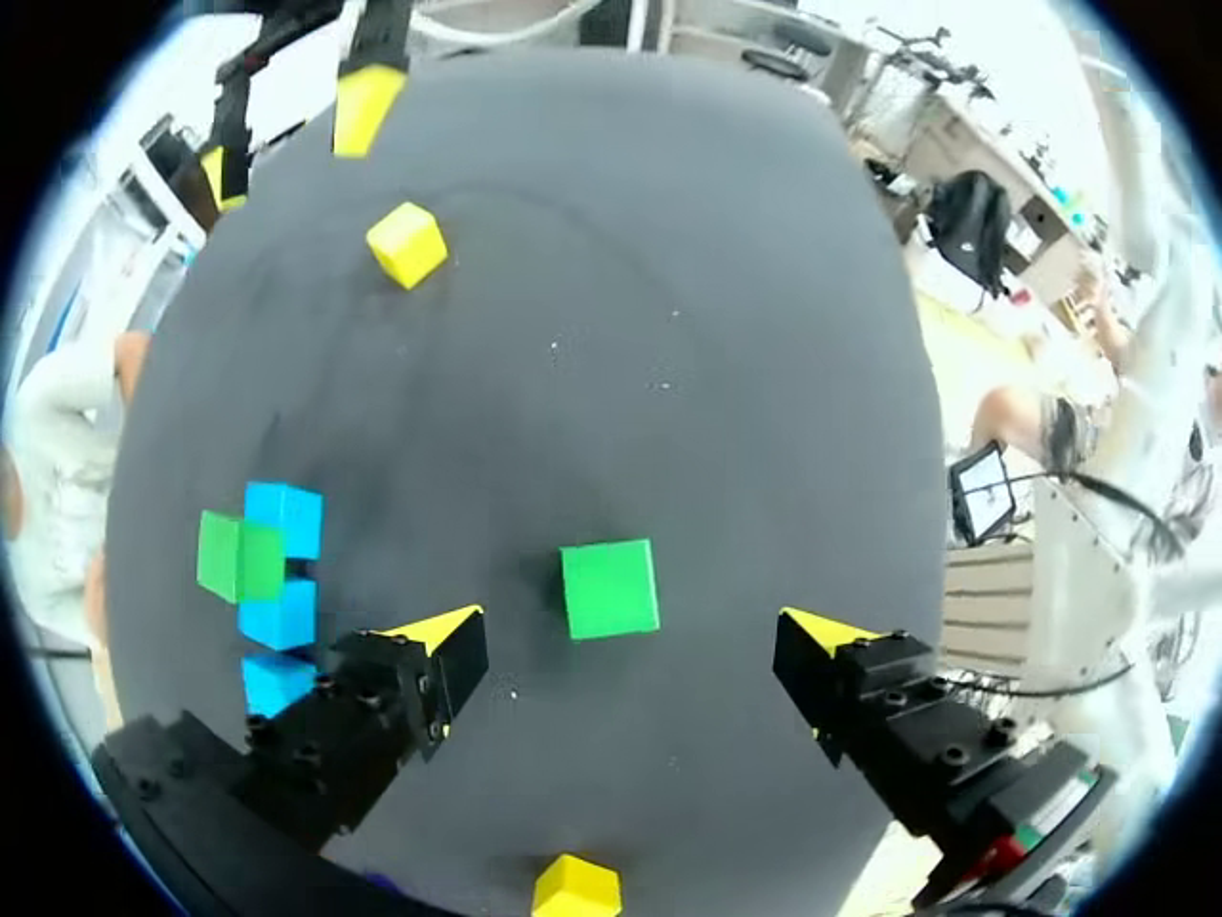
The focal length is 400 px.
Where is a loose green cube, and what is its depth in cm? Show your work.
Location: (611, 587)
Edges: (564, 594), (655, 585)
Apparent span = √((655 - 564)² + (594 - 585)²) = 91 px
Actual span ≈ 3.0 cm
Depth = focal length · actual span / apparent span = 400 · 3.0 / 91 = 13.2 cm
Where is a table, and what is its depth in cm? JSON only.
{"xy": [764, 344], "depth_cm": 18.8}
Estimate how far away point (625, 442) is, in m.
0.169
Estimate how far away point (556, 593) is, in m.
0.152
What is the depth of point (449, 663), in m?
0.078
